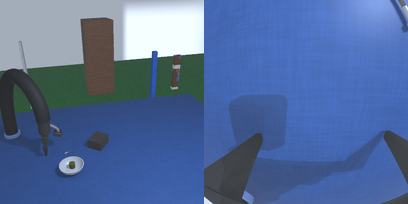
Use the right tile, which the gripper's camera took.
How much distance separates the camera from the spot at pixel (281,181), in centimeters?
13.3 centimeters.
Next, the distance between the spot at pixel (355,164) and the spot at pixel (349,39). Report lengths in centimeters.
12.0 centimeters.
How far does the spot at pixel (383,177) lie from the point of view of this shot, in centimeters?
12.0 centimeters.
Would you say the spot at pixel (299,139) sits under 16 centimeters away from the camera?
Yes.
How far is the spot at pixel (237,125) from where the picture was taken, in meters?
0.099 meters.
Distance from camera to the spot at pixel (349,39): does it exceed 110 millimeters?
No.
